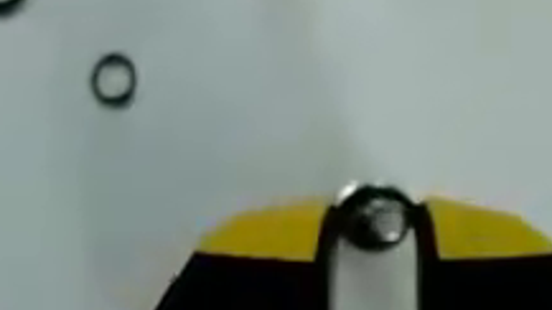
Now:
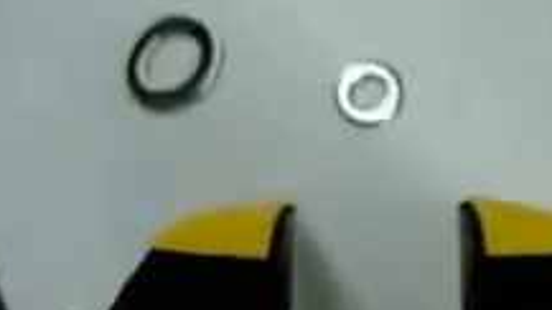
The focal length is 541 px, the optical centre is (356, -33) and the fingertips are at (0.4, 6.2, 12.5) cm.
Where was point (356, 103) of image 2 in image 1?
[107, 83]
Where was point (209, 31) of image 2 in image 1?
out of view
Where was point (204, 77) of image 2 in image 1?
out of view
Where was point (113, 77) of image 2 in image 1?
out of view
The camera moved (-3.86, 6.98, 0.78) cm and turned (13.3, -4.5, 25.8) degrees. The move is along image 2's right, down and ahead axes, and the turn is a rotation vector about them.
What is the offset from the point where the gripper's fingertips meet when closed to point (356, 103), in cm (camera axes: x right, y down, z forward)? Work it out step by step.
Match in image 1: (107, 83)
Lens distortion: too large to triangulate
Depth by eye ~ 14.9 cm
Right of the camera = (x - centre x) * depth / focal length = (356 - 356) * 14.9 / 541 = 0.0 cm
Down from the camera = (y - centre y) * depth / focal length = (103 - (-33)) * 14.9 / 541 = 3.7 cm
Offset = (right, down, depth) - fingertips = (0.0, 3.7, 14.9) - (0.4, 6.2, 12.5) = (-0.4, -2.5, 2.4) cm
Between the fingers? no
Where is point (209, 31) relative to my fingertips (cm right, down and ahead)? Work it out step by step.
Match in image 1: out of view, so can't triangulate
Depth by eye ~ 17.6 cm
Right of the camera ~ -4.9 cm
Down from the camera ~ 2.2 cm
Offset = (right, down, depth) - fingertips = (-4.9, 2.2, 17.6) - (0.4, 6.2, 12.5) = (-5.3, -4.0, 5.1) cm
Between the fingers? no
